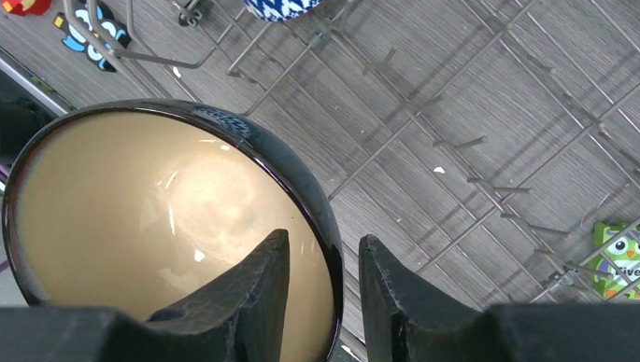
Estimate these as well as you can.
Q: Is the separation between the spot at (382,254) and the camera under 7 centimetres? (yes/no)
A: No.
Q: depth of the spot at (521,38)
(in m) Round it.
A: Around 0.36 metres.
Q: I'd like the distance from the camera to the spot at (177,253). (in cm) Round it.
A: Around 18 centimetres.
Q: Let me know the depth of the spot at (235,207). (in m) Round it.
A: Around 0.18 metres.
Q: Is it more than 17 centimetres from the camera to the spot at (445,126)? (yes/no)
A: Yes.
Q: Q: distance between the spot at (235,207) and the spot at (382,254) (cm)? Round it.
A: Around 8 centimetres.
